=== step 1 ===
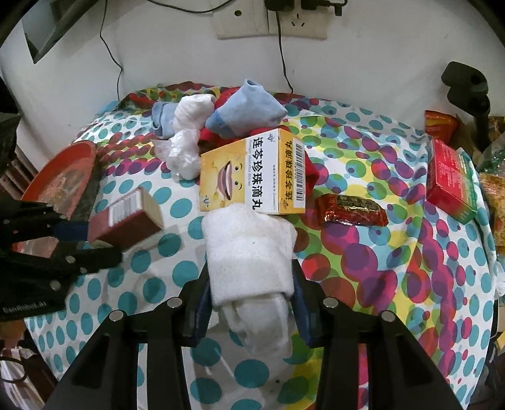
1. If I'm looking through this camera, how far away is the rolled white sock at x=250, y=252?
As far as I can tell, the rolled white sock at x=250, y=252 is 0.090 meters from the camera.
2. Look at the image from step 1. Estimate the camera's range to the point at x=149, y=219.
From the lens, the point at x=149, y=219 is about 0.132 meters away.
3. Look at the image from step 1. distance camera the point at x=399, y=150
In camera coordinates, the point at x=399, y=150 has a depth of 0.213 meters.
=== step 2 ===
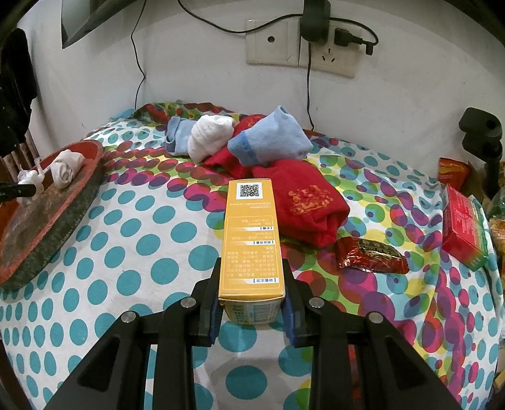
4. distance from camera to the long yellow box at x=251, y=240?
In camera coordinates, the long yellow box at x=251, y=240 has a depth of 0.102 meters.
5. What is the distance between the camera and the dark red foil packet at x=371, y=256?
The dark red foil packet at x=371, y=256 is at a depth of 0.132 meters.
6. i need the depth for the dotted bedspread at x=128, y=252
In camera coordinates, the dotted bedspread at x=128, y=252 has a depth of 0.154 meters.
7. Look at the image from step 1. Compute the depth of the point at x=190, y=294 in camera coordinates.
Measured from the camera, the point at x=190, y=294 is 0.082 meters away.
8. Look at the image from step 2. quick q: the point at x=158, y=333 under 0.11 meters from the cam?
Yep
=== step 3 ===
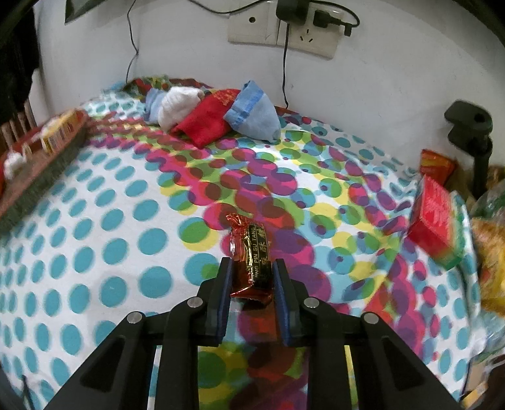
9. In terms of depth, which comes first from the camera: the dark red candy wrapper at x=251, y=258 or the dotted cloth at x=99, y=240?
For the dark red candy wrapper at x=251, y=258 versus the dotted cloth at x=99, y=240, closer to the camera is the dark red candy wrapper.
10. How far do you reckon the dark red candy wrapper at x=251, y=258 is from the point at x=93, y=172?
Measured point to point, the dark red candy wrapper at x=251, y=258 and the point at x=93, y=172 are 0.221 meters apart.
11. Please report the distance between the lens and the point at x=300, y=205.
The scene depth at the point at x=300, y=205 is 0.175 meters.
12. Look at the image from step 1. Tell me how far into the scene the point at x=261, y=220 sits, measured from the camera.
Relative to the camera, the point at x=261, y=220 sits at a depth of 0.106 meters.
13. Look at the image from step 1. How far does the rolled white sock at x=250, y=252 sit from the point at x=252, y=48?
The vector from the point at x=252, y=48 to the rolled white sock at x=250, y=252 has a length of 0.315 meters.
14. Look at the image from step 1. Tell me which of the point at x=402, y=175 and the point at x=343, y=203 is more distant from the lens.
Between the point at x=343, y=203 and the point at x=402, y=175, the one that lies farther from the camera is the point at x=402, y=175.
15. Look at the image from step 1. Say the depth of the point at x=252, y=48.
The camera sees the point at x=252, y=48 at a depth of 0.248 meters.
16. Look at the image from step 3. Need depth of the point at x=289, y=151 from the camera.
The estimated depth of the point at x=289, y=151 from the camera is 0.233 meters.
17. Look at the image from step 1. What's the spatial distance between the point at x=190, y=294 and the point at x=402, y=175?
Between the point at x=190, y=294 and the point at x=402, y=175, the distance is 0.250 meters.
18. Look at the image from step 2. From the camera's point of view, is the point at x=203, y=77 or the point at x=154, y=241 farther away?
Depth comparison of the point at x=154, y=241 and the point at x=203, y=77: the farther is the point at x=203, y=77.
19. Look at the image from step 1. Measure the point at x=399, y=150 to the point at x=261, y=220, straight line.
As the crow flies, the point at x=399, y=150 to the point at x=261, y=220 is 0.238 meters.
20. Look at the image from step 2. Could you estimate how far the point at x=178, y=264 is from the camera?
The camera is separated from the point at x=178, y=264 by 0.149 meters.
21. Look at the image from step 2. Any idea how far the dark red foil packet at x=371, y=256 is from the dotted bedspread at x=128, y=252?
The straight-line distance between the dark red foil packet at x=371, y=256 and the dotted bedspread at x=128, y=252 is 0.205 meters.
